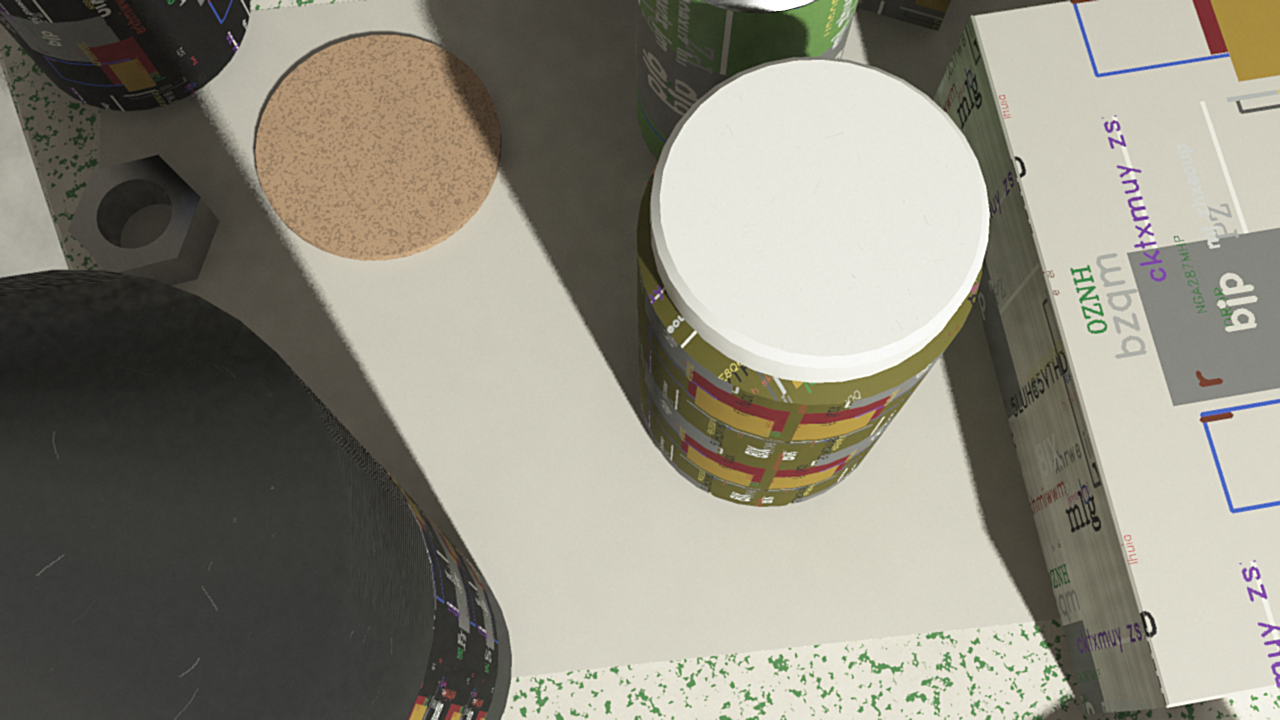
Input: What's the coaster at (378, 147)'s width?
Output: It's about 85 millimeters across.
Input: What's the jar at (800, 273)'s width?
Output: It's about 77 millimeters across.
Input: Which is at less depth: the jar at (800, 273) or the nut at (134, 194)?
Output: Pretty sure it's the jar.
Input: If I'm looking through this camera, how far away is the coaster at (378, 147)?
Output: It's 450 millimeters away.
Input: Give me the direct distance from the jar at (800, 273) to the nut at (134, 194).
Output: My estimate is 265 millimeters.
